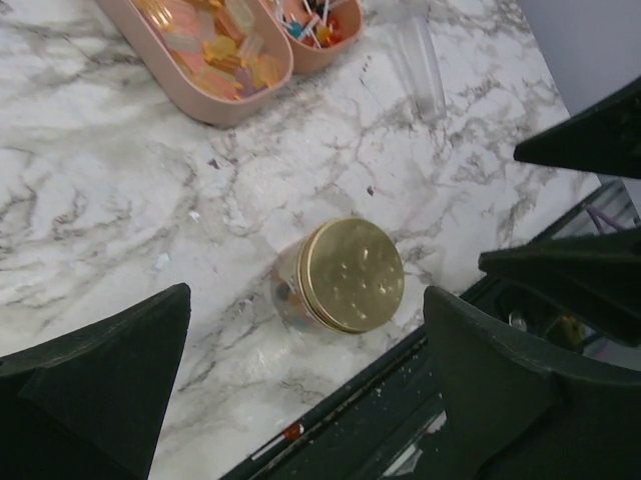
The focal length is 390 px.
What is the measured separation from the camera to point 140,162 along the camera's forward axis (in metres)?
0.285

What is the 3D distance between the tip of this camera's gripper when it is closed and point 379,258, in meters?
0.149

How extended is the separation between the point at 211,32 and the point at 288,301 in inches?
9.13

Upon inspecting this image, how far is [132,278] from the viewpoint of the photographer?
267 millimetres

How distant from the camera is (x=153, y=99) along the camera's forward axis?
29.9cm

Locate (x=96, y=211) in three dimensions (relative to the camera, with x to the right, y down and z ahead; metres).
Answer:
(-0.154, -0.023, 0.264)

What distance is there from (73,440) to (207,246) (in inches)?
8.80

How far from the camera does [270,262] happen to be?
320mm

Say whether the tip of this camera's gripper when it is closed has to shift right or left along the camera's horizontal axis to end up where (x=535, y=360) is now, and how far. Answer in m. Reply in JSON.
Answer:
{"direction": "right", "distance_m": 0.049}

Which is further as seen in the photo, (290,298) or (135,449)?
(290,298)

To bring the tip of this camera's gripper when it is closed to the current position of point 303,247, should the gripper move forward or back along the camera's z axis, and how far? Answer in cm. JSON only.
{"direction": "forward", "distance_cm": 12.3}

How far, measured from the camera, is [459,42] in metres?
0.516

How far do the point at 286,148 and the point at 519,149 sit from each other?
7.39 inches

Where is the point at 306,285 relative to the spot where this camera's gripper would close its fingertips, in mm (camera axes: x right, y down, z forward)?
(-4, 8, 112)

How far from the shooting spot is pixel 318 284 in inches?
10.27

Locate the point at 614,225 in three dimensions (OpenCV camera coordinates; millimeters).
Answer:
(458, -31, 611)

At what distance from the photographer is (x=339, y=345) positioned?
1.097ft

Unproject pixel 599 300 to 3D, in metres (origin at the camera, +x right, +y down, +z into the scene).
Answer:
(0.136, 0.027, 0.191)

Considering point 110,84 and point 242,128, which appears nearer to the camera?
point 110,84

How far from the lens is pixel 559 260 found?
0.182m

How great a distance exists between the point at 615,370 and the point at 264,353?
25.8 cm

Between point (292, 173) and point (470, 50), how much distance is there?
35.0 cm

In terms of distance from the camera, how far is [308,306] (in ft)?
0.868

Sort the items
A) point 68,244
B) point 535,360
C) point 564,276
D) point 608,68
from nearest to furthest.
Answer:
point 535,360, point 564,276, point 68,244, point 608,68

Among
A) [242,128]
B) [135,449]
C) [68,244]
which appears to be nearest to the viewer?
[135,449]

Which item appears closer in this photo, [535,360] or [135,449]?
[535,360]

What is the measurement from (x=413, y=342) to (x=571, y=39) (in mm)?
567
